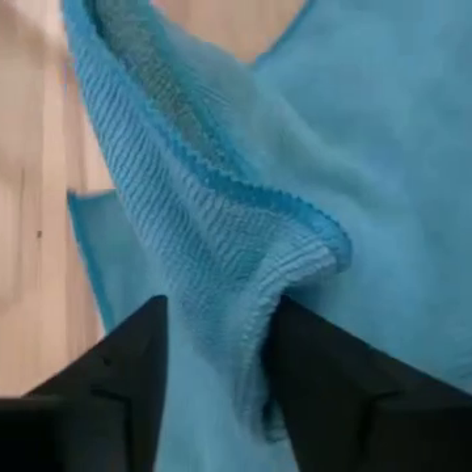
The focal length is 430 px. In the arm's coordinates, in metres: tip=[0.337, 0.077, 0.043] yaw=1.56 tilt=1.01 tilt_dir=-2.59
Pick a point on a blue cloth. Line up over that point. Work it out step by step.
Blue cloth: pixel (400, 125)
Spot straight below the gripper: (214, 310)
Offset right in the image ~ 0.045 m
Offset up in the image ~ 0.067 m
Image right, in the arm's axes = (cos(yaw), sin(yaw)) = (cos(1.56), sin(1.56)) = (0.011, 1.000)
Image up, in the arm's axes = (-sin(yaw), cos(yaw)) = (-1.000, 0.011)
Move = offset right * image right + offset up * image up = 0.045 * (0.011, 1.000) + 0.067 * (-1.000, 0.011) = (-0.067, 0.046) m
Goal = tip + move = (0.337, 0.077) + (-0.067, 0.046) = (0.270, 0.123) m
Distance to move = sqrt((-0.067)**2 + 0.046**2) = 0.081 m
Already lined up (within 0.02 m)? 0.081 >= 0.02, so no
